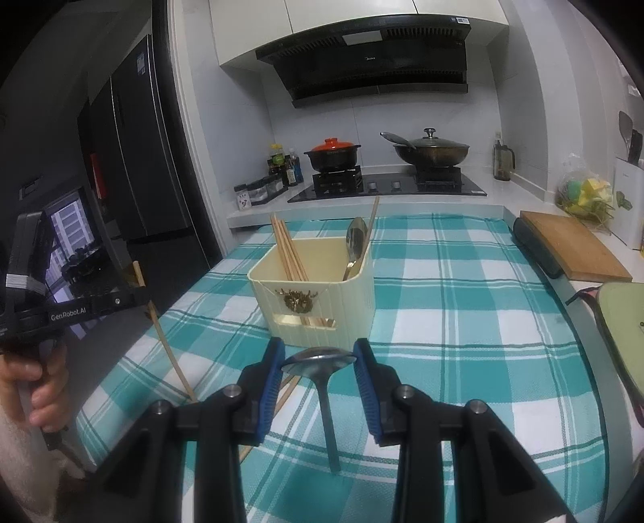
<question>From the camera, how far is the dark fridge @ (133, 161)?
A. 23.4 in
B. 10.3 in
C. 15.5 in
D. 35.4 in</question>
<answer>D</answer>
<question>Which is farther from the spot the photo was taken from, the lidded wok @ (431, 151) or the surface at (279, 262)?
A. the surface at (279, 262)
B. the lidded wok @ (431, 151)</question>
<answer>B</answer>
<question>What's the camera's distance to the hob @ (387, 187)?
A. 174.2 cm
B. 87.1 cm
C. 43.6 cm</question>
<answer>B</answer>
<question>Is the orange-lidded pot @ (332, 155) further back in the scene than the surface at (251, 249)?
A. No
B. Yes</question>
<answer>B</answer>
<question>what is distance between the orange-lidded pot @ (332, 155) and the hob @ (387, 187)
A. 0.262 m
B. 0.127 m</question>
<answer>A</answer>
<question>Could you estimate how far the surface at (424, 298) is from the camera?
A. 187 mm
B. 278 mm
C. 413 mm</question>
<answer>C</answer>
